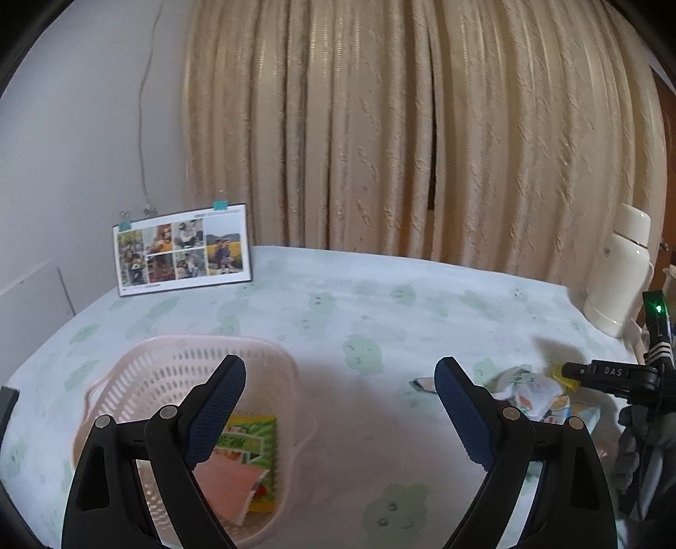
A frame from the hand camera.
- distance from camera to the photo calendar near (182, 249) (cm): 41.0
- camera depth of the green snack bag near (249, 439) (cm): 16.8
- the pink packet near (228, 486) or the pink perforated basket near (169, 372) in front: pink packet
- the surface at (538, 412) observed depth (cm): 15.9
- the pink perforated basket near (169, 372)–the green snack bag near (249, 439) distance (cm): 9.8
